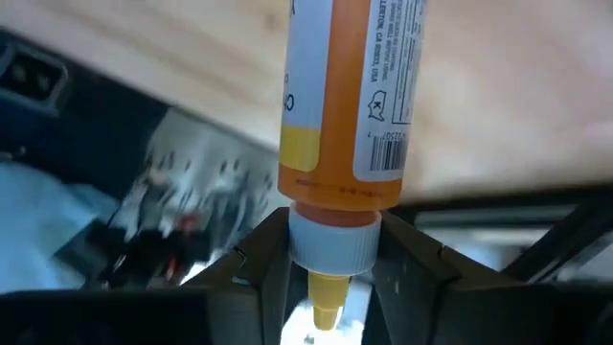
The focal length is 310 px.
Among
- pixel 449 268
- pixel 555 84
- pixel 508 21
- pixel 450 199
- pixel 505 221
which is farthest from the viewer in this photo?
pixel 450 199

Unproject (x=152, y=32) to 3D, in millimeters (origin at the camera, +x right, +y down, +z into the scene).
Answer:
(-106, -97, 217)

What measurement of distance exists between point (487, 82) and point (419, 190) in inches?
8.03

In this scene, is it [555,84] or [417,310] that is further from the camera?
[555,84]

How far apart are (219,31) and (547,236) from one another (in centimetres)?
29.8

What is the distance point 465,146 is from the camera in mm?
245

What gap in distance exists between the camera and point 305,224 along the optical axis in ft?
0.28

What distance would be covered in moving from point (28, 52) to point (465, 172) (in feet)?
1.34

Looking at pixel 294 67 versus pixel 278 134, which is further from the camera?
pixel 278 134

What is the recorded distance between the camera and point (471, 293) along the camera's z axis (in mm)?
55

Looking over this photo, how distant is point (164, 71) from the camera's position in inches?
10.46

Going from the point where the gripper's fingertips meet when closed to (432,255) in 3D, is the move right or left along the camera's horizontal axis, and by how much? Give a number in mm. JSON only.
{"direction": "right", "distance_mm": 19}

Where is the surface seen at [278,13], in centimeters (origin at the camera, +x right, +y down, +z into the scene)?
(-1.5, -8.6, 17.0)

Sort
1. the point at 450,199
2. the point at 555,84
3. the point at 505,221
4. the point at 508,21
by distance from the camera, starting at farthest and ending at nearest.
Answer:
the point at 450,199, the point at 505,221, the point at 555,84, the point at 508,21

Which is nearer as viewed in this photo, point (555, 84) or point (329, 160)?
point (329, 160)

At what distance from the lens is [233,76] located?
244 mm

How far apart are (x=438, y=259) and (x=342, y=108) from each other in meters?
0.04

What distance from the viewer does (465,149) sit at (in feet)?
0.82

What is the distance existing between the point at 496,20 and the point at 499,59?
2.6cm

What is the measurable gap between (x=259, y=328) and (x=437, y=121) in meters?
0.21

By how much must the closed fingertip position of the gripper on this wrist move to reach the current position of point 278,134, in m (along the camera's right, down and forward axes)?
(-0.038, -0.057, 0.217)

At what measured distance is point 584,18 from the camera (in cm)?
12.8

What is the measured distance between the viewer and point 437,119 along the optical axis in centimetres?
22.2

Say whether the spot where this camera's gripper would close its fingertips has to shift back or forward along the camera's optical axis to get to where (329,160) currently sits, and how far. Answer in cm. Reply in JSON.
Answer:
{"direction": "back", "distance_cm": 3.3}

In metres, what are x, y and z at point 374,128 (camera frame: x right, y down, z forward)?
(0.017, -0.010, 0.075)

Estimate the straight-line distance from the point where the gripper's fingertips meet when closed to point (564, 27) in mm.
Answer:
132

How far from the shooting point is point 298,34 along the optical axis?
76 millimetres
